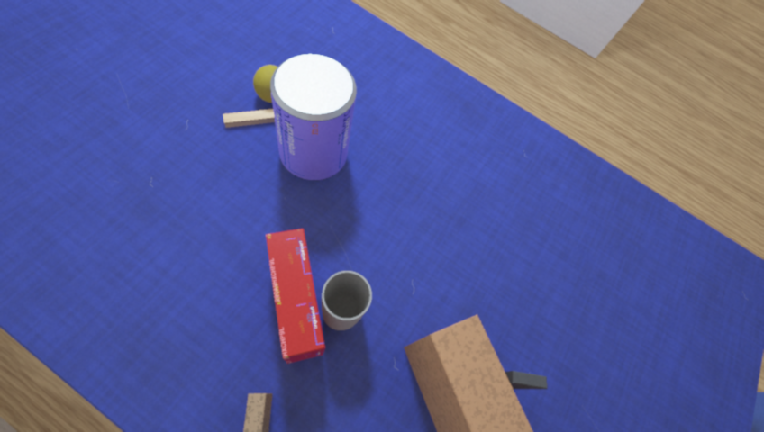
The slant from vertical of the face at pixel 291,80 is 90 deg.
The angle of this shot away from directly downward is 26 deg.
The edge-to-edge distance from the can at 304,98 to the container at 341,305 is 12.1 cm.
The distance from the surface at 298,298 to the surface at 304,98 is 16.5 cm.
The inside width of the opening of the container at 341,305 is 3.7 cm.
